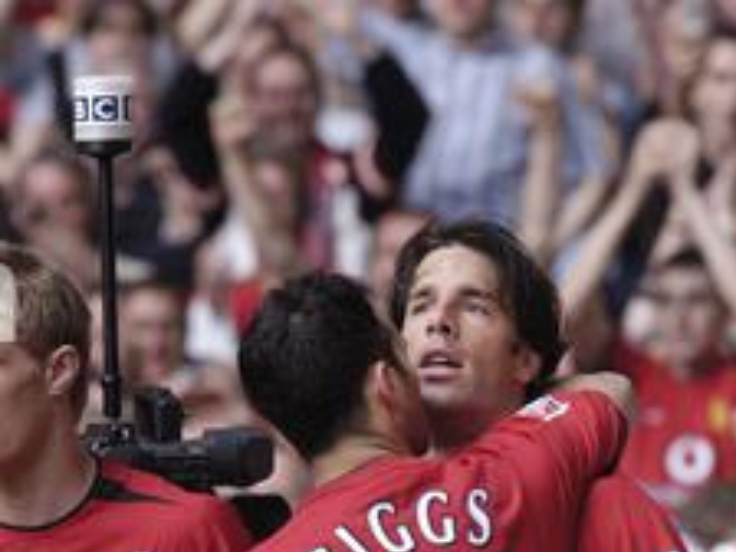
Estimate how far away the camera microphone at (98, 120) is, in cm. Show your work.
Edges: (102, 74), (102, 156)
Physical size across the view ≈ 14.8 cm
Apparent size = 156 - 74 = 82 px
Focal length ≈ 7510 px
Distance = focal length * physical size / apparent size = 7510 * 14.8 / 82 = 1355.5 cm
